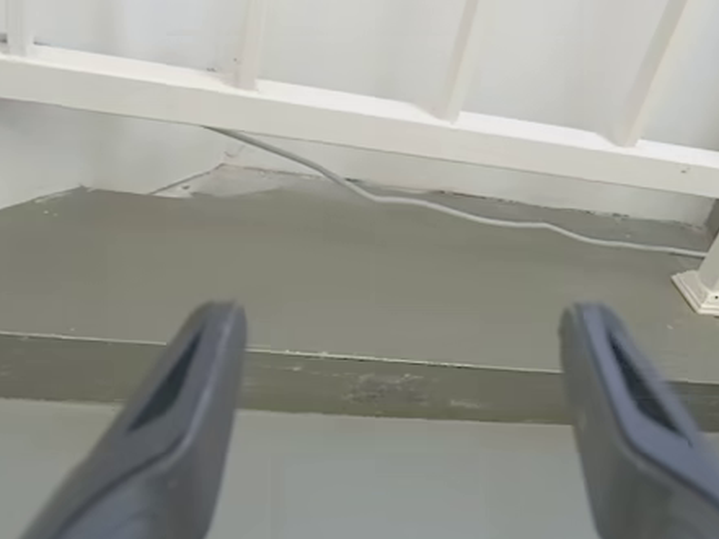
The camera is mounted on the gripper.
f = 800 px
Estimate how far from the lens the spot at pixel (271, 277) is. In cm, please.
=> about 81 cm
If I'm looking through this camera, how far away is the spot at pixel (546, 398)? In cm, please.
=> about 79 cm
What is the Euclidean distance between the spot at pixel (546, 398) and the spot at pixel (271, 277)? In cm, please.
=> about 30 cm
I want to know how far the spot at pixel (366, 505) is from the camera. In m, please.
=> about 0.69 m
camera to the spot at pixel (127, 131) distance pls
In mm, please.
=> about 872 mm
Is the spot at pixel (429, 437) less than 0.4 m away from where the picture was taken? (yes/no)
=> no
